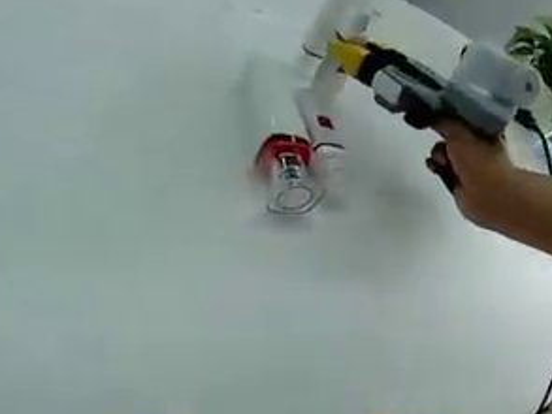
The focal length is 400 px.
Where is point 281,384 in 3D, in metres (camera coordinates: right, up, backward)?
(0.003, -0.103, -0.215)

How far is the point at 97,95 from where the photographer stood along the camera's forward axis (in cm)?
29.6

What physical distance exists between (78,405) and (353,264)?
0.712 feet

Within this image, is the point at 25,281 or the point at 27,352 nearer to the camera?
the point at 27,352

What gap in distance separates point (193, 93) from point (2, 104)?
0.553 feet

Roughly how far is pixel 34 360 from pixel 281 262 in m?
0.17

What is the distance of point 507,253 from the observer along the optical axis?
1.419 ft

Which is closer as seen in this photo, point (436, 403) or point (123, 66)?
point (436, 403)

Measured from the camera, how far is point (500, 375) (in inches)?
11.75

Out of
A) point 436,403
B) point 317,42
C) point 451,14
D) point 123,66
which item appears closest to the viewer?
point 436,403

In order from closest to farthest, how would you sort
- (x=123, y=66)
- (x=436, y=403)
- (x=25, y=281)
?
(x=25, y=281) < (x=436, y=403) < (x=123, y=66)

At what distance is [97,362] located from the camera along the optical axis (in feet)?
0.59

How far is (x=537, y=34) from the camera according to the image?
0.87 m

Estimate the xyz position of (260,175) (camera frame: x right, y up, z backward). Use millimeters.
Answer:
(-12, 25, -315)

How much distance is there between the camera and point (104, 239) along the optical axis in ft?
0.74

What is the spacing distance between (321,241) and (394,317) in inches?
3.19

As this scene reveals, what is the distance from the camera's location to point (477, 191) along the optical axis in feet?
1.03

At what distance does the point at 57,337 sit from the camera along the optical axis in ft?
0.58

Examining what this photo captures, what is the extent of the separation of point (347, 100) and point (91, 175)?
0.32 meters

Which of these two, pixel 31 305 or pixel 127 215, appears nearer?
pixel 31 305

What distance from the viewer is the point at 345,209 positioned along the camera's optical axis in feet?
1.10

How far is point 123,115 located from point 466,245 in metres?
0.36

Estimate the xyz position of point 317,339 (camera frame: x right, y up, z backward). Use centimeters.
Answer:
(2.7, -8.5, -24.5)
